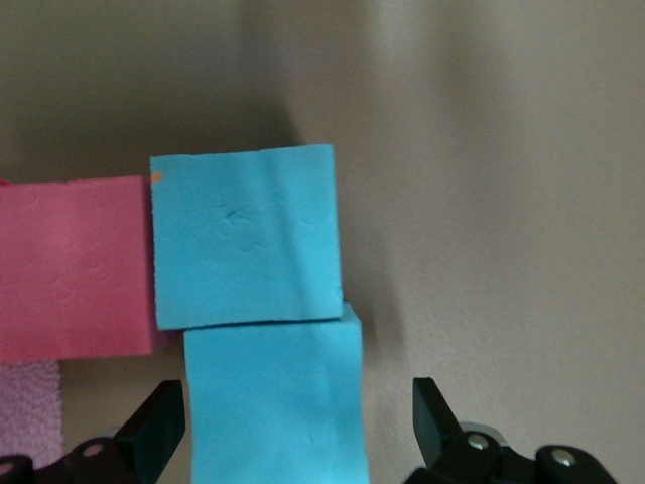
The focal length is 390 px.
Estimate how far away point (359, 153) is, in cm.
19.2
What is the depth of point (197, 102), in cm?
19.2
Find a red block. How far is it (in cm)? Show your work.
Location: (77, 287)
Edge pixels: (76, 181), (87, 357)
Size in the image = √((87 − 76)² + (357 − 181)²) = 176 px
Actual size ≈ 5.7 cm
Distance from the camera = focal length × actual size / size in the image = 390 × 5.7 / 176 = 12.6 cm
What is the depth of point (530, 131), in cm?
19.5
